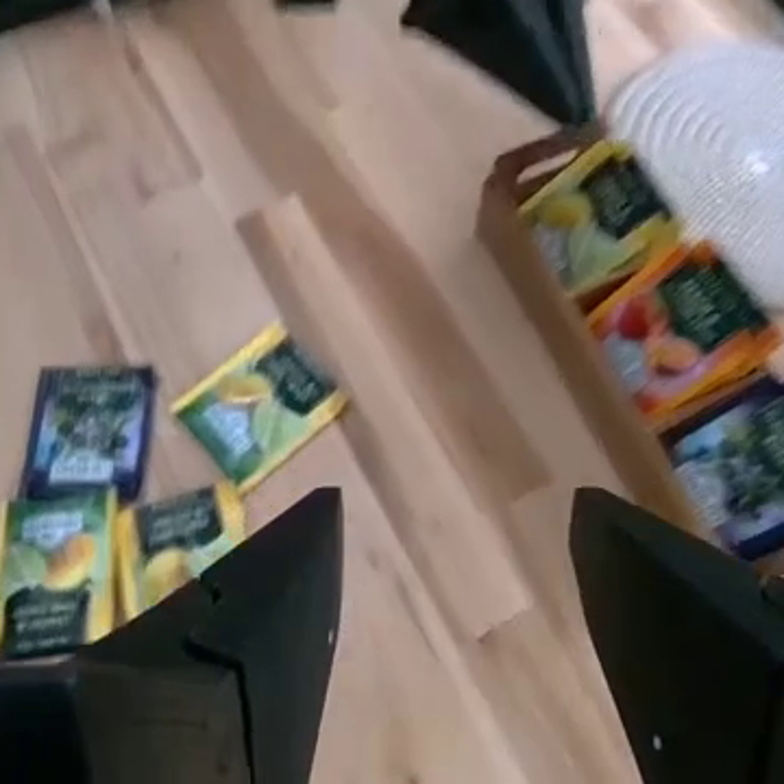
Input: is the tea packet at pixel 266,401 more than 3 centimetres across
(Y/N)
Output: Y
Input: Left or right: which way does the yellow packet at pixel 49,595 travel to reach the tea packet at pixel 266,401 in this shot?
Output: Right
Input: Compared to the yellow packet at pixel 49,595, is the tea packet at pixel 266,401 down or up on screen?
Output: Up
